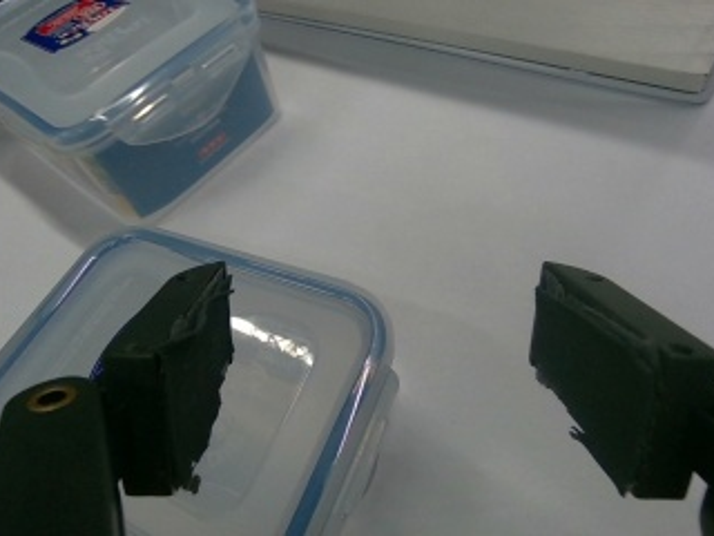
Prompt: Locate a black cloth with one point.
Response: I can't see the black cloth here.

